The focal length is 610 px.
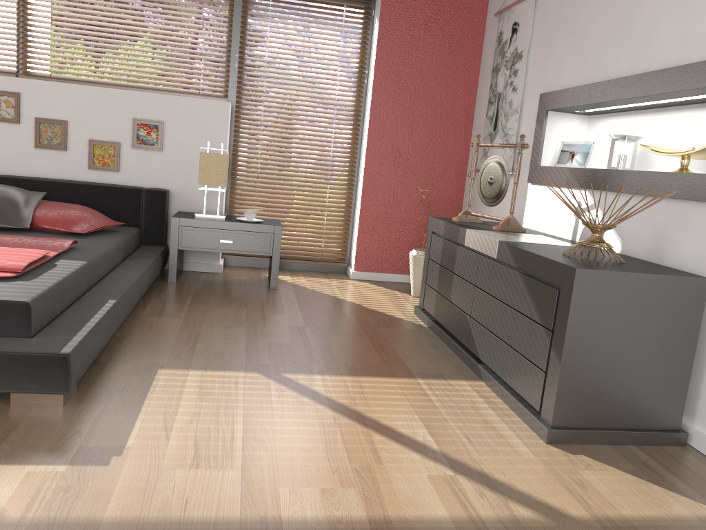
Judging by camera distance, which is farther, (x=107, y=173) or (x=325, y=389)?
(x=107, y=173)

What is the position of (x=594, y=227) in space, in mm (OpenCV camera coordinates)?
(900, -140, 2278)

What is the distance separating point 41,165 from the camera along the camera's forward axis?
4.09 m

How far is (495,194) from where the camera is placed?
327cm

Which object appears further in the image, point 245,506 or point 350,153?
point 350,153

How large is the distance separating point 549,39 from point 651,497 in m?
2.63

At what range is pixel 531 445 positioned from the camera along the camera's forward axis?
2057mm

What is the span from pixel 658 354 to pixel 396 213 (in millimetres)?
2727

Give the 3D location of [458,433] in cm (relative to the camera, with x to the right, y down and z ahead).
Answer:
(36, 58, 209)

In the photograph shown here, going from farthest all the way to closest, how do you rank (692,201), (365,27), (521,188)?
(365,27)
(521,188)
(692,201)

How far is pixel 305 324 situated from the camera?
129 inches

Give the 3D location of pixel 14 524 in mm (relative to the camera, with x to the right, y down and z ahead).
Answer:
(-760, 583, 1373)

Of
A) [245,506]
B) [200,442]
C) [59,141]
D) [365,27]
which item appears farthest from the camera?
[365,27]

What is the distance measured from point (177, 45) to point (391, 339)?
106 inches

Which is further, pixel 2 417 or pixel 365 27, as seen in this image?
pixel 365 27

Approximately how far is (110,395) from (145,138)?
98.5 inches

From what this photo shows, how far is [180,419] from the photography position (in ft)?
6.50

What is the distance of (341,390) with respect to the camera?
237 cm

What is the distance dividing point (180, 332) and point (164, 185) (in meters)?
1.67

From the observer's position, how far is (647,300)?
81.4 inches

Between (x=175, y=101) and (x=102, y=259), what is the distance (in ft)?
5.14

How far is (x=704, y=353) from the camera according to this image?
2.17m

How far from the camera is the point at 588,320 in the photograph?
2.04 metres
